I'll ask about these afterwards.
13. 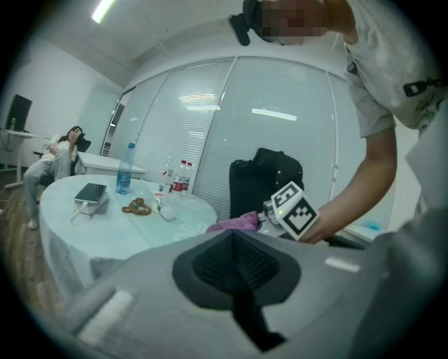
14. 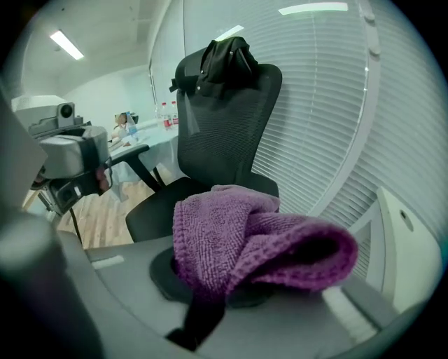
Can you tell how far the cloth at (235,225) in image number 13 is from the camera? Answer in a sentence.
From the lens, the cloth at (235,225) in image number 13 is about 0.219 meters away.

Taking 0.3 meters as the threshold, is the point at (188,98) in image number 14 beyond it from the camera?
yes

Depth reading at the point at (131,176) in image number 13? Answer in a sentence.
Along the camera's viewing axis, the point at (131,176) in image number 13 is 0.778 meters out.

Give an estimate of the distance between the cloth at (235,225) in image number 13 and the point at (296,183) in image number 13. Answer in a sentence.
Taking depth into account, the cloth at (235,225) in image number 13 and the point at (296,183) in image number 13 are 0.569 meters apart.

